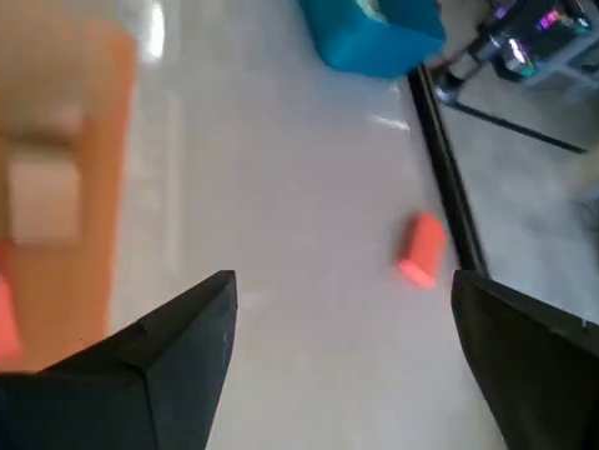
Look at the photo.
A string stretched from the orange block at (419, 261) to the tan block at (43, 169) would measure 0.267 m.
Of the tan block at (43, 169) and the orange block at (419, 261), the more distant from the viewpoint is the orange block.
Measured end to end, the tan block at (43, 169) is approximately 0.051 m.
